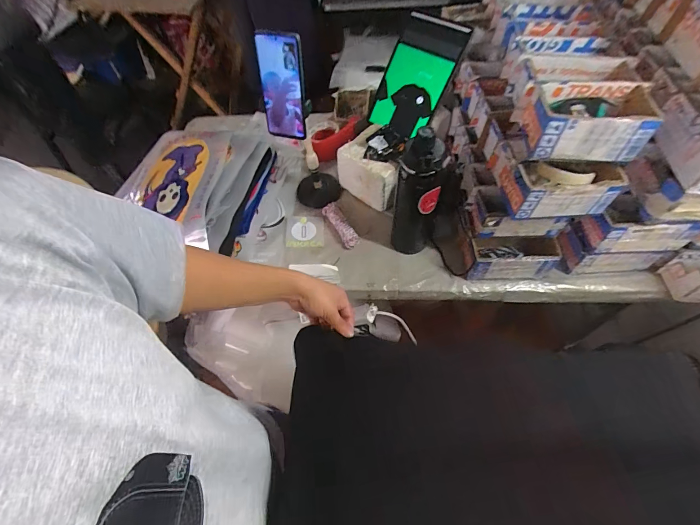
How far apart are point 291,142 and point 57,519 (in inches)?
35.73

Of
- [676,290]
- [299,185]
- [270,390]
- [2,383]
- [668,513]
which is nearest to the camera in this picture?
[2,383]

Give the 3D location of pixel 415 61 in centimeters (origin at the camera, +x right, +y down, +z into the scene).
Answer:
(14.5, -44.5, 77.7)

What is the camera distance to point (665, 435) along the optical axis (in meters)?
0.459

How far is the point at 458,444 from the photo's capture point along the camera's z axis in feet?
1.790

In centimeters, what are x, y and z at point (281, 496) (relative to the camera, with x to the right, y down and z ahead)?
(-11.0, 37.3, 55.9)

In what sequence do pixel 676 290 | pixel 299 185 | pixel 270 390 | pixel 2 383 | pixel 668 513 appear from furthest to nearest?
pixel 299 185
pixel 270 390
pixel 676 290
pixel 668 513
pixel 2 383

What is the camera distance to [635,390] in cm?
48.1

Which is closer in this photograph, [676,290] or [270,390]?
[676,290]

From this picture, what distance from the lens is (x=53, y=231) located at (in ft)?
0.702

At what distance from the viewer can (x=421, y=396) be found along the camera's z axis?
0.574m

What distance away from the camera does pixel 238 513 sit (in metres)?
0.349

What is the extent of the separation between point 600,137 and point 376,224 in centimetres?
45.0

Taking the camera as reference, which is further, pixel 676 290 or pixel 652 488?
pixel 676 290

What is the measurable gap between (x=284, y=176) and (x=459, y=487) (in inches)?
30.39

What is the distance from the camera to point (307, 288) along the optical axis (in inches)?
20.86

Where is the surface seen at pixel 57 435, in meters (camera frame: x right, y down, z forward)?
(-0.147, 0.087, 0.176)

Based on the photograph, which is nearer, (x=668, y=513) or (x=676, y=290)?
(x=668, y=513)

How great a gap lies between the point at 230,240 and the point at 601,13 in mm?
866

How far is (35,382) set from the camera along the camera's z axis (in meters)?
0.176

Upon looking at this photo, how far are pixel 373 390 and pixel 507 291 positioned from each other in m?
0.344

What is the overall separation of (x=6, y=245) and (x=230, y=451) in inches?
9.91

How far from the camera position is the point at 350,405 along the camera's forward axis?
59.6cm
